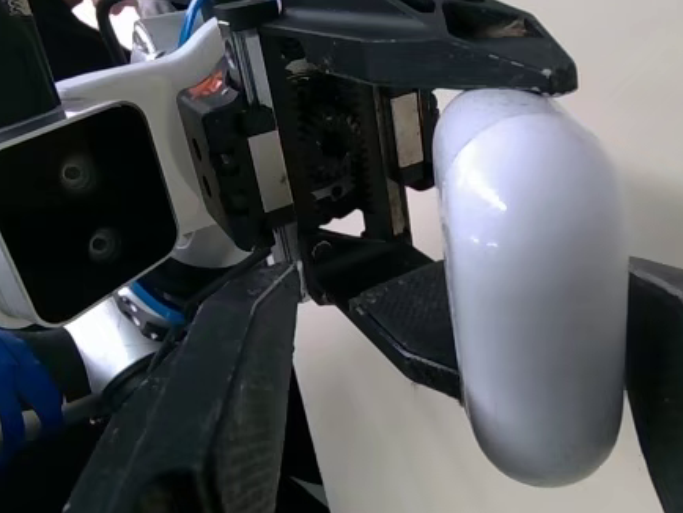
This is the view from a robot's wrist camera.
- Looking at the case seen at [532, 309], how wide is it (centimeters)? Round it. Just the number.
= 2
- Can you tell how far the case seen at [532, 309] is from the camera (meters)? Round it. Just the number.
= 0.07
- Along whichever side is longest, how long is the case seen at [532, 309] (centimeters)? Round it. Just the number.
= 5
